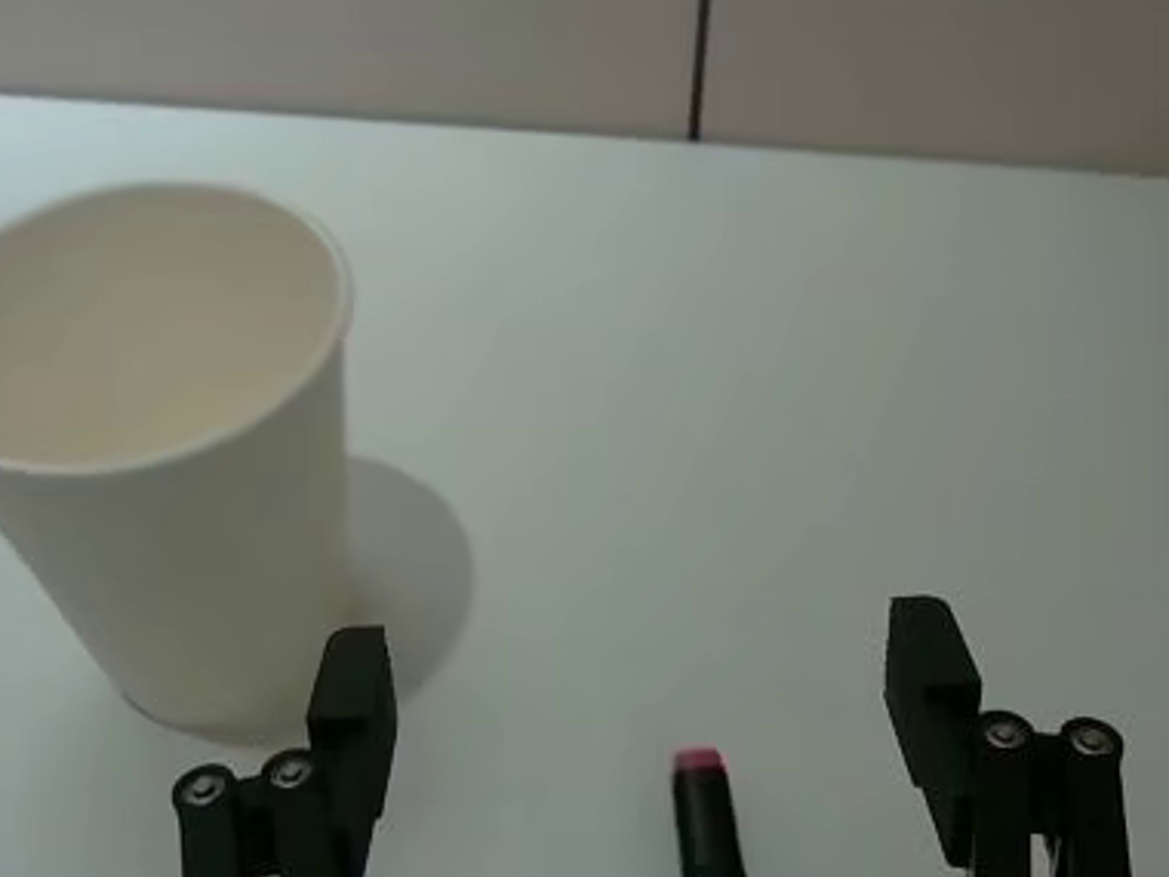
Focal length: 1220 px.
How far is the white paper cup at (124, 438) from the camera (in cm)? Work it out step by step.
Physical span ≈ 12.1 cm
Endpoints: (124, 189), (124, 693)
Span in the image = 693 - 189 = 504 px
Distance from the camera = focal length · physical span / span in the image = 1220 · 12.1 / 504 = 29.3 cm
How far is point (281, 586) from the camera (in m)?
0.27
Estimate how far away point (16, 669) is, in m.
0.32
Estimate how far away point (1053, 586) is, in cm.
34.0
